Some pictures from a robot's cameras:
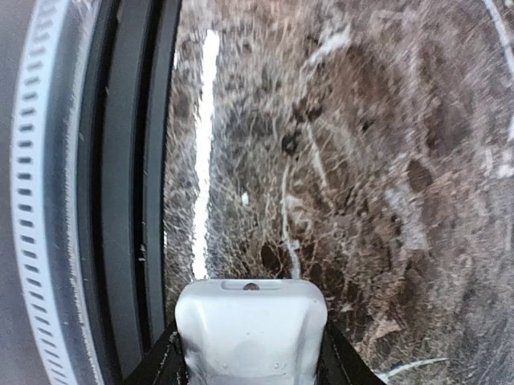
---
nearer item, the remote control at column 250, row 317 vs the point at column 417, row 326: the remote control at column 250, row 317
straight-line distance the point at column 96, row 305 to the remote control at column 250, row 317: 127 millimeters
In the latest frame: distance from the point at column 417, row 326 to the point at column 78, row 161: 219 millimeters
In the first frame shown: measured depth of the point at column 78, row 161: 137 millimeters
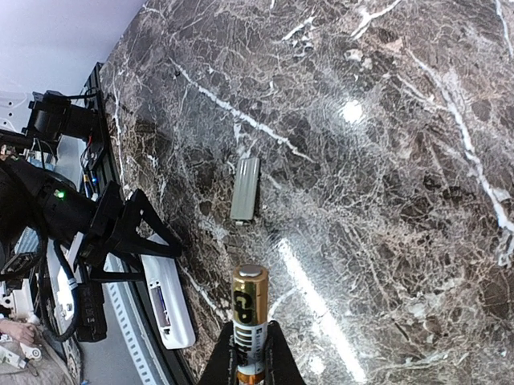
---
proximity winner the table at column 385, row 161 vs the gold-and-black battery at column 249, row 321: the gold-and-black battery
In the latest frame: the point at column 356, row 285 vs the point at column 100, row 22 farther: the point at column 100, row 22
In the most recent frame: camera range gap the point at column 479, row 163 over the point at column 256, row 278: 68 millimeters
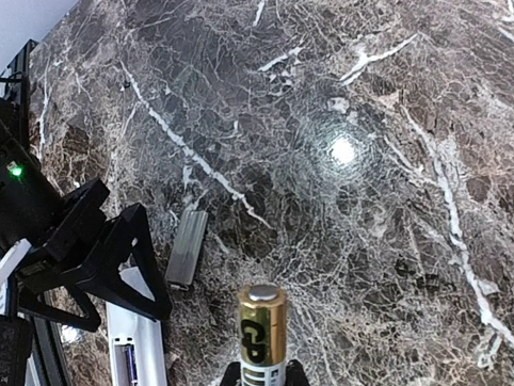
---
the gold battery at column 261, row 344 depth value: 74 millimeters
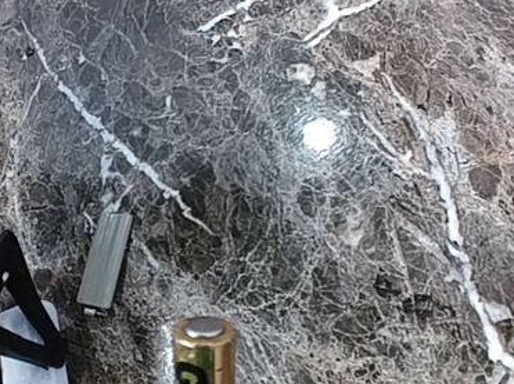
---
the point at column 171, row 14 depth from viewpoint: 300 millimeters
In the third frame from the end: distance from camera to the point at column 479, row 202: 136 millimeters
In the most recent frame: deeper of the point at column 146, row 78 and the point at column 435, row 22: the point at column 146, row 78
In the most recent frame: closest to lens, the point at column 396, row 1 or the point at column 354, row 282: the point at column 354, row 282
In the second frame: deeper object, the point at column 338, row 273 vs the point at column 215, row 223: the point at column 215, row 223
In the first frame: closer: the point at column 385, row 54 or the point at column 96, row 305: the point at column 385, row 54
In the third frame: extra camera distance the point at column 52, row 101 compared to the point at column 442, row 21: 204 millimeters
